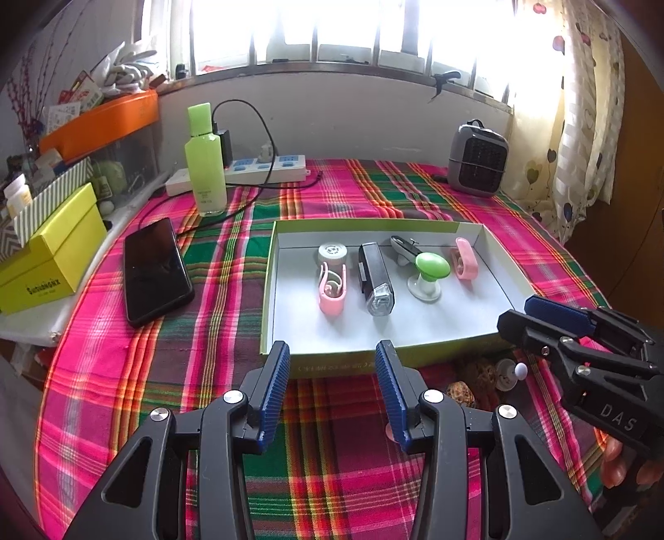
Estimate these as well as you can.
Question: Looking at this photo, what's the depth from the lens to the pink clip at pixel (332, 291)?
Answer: ~20.9 cm

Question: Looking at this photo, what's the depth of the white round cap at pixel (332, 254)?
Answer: ~22.9 cm

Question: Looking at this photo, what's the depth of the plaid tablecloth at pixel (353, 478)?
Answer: ~11.9 cm

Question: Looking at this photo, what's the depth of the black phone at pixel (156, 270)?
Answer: ~22.0 cm

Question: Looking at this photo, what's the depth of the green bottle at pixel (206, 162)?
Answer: ~26.7 cm

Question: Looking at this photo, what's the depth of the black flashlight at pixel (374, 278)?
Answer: ~20.0 cm

